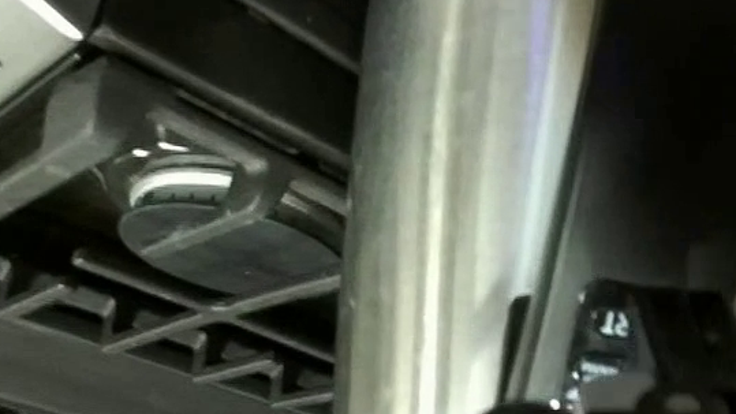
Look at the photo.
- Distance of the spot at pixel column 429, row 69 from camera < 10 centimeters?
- No.
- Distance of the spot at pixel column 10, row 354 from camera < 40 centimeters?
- No.
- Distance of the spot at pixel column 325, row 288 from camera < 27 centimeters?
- No.
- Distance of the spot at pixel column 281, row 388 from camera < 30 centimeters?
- No.
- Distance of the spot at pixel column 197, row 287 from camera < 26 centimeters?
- No.
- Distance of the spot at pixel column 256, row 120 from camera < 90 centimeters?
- Yes.
